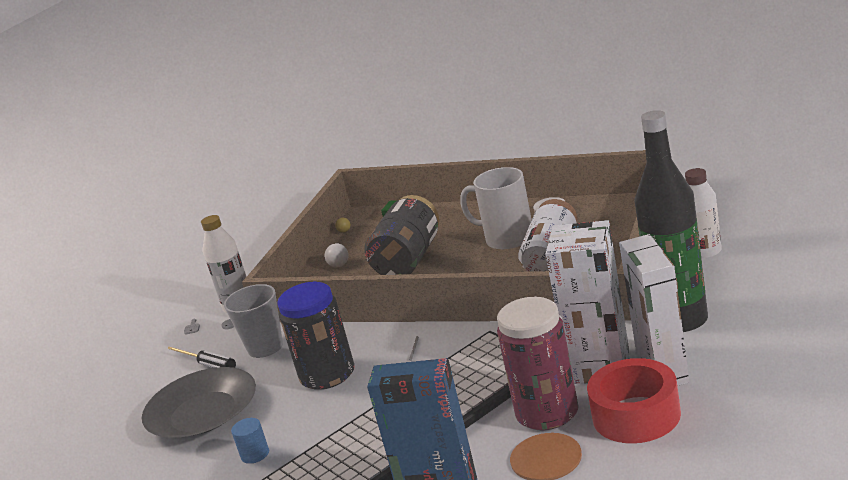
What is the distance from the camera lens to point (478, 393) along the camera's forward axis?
1488mm

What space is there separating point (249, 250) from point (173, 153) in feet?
2.09

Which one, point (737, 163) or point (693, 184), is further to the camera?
point (737, 163)

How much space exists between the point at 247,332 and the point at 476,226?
459 millimetres

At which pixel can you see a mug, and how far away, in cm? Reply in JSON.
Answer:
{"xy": [500, 207], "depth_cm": 181.8}

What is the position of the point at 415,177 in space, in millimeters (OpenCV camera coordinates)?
(-15, -112, 2053)

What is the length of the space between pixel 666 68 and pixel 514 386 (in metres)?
1.22

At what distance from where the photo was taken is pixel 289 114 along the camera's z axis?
267.2 centimetres

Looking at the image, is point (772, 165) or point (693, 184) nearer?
point (693, 184)

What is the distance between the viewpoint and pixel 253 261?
201.7cm

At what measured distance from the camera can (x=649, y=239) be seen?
1432mm

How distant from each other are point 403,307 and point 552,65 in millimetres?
1054

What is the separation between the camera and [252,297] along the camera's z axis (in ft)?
5.71

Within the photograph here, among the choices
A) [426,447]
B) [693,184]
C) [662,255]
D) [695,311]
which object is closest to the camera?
[426,447]

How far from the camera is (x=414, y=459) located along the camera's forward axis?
1.31 metres

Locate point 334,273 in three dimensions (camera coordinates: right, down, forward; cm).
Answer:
(-14.8, 5.5, 190.4)

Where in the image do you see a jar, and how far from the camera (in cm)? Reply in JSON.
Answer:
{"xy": [537, 363], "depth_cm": 136.6}

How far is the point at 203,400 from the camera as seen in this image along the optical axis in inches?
64.54

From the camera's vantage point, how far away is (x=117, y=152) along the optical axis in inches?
106.00
